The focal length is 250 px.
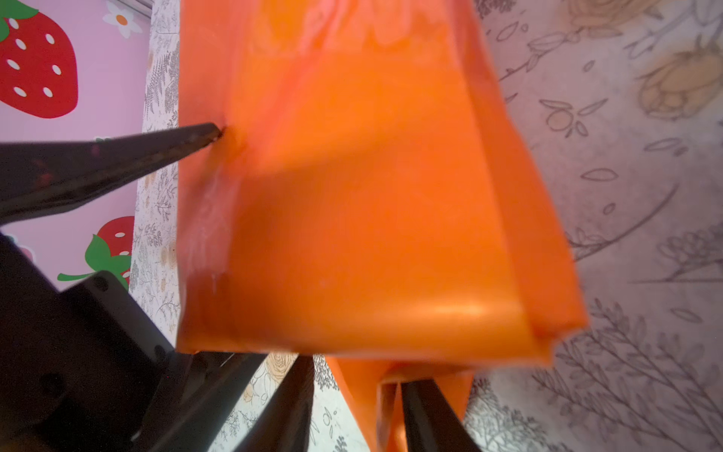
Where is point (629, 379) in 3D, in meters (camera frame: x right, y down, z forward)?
(0.088, 0.047, 0.081)

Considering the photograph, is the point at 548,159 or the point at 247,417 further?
the point at 247,417

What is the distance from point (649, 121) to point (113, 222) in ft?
2.514

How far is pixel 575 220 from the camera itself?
0.302ft

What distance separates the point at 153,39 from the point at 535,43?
2.291 feet

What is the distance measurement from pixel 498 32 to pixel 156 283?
505 mm

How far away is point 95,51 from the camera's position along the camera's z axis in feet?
1.704

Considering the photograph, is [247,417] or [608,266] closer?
[608,266]

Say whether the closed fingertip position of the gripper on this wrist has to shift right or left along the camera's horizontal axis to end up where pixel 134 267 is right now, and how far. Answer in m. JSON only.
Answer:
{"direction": "left", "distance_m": 0.441}

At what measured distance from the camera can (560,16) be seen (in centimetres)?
9.9

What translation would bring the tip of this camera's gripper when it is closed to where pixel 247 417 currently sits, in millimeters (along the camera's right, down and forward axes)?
(-94, 105, 120)

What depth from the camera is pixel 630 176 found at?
0.277 ft

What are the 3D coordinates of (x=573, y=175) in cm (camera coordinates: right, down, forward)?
(8.0, -1.6, 9.3)

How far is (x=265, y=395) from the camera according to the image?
0.203 metres

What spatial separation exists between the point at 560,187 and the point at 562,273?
30 mm

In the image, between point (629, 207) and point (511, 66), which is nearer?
point (629, 207)

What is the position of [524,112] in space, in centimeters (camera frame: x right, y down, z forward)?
(6.9, -4.2, 10.4)

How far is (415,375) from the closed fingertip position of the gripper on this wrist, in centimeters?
2.5

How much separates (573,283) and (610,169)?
0.039 m

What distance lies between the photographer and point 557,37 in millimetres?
99

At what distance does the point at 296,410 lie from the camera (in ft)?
0.237

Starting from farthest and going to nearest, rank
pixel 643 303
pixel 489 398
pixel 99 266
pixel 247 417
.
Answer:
pixel 99 266, pixel 247 417, pixel 489 398, pixel 643 303

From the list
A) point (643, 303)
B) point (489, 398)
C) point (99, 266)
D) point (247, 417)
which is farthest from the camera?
point (99, 266)

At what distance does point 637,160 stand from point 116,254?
2.514 feet

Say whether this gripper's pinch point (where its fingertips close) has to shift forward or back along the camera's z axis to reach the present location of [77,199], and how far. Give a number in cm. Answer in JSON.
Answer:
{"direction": "back", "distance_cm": 2.4}

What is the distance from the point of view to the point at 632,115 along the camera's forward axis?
0.279 ft

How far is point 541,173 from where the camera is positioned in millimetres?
99
